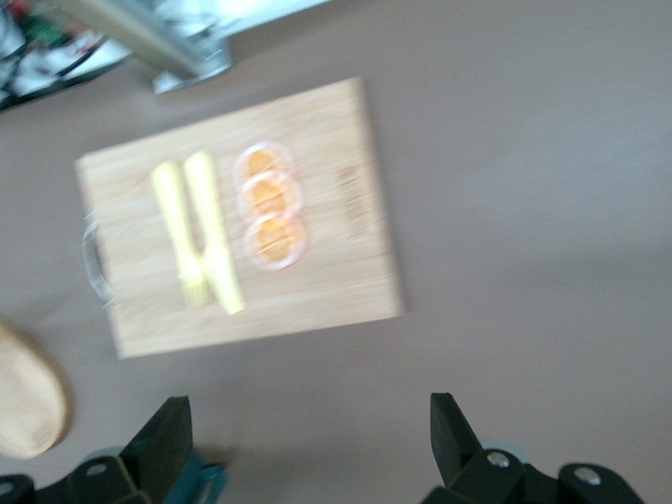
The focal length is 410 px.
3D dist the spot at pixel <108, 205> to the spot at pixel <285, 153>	217 millimeters
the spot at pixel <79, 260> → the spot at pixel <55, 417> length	204 millimeters
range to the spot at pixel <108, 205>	461 millimeters
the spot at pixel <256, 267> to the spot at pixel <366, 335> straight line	137 millimeters
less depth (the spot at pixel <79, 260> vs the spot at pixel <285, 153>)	The spot at pixel <285, 153>
